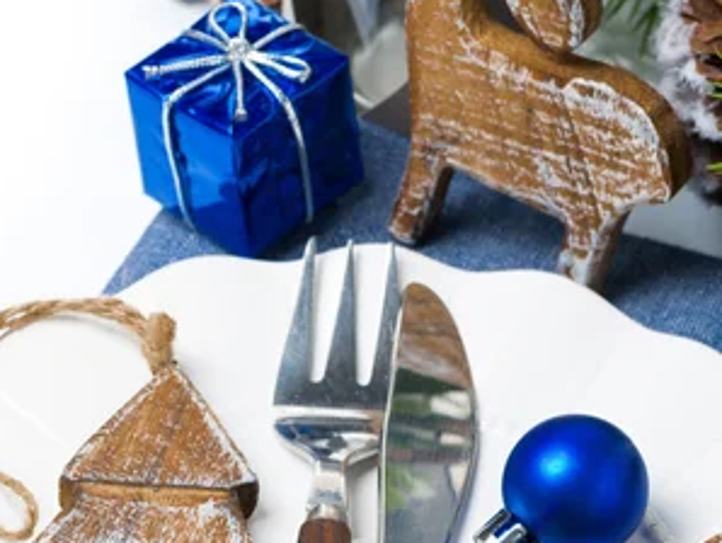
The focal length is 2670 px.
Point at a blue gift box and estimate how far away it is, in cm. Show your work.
Position in the image: (245, 124)
Edges: (209, 13), (277, 241)
Apparent size = √((277 − 209)² + (241 − 13)²) = 238 px
True size ≈ 6.2 cm
Depth = focal length × true size ÷ apparent size = 2670 × 6.2 ÷ 238 = 69.6 cm
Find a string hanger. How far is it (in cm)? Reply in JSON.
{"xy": [8, 326], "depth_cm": 65.9}
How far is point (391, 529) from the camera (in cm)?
60.2
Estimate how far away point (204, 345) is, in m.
0.658
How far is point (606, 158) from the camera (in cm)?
65.3
